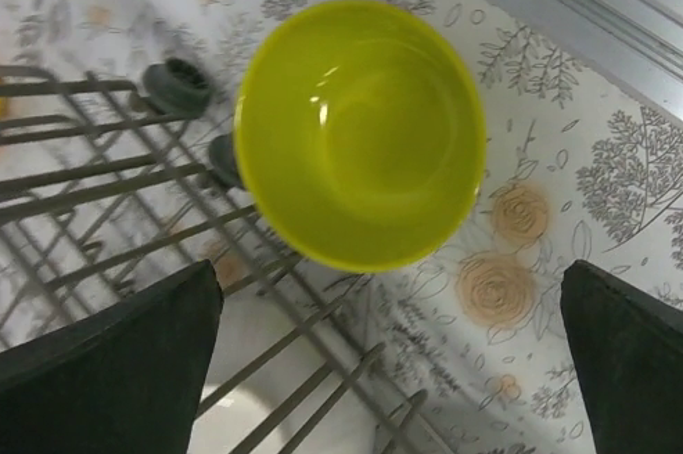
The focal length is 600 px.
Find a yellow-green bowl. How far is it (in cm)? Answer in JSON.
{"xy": [359, 116], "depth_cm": 28.6}
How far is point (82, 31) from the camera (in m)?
0.35
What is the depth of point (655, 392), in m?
0.10
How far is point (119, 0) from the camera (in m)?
0.34
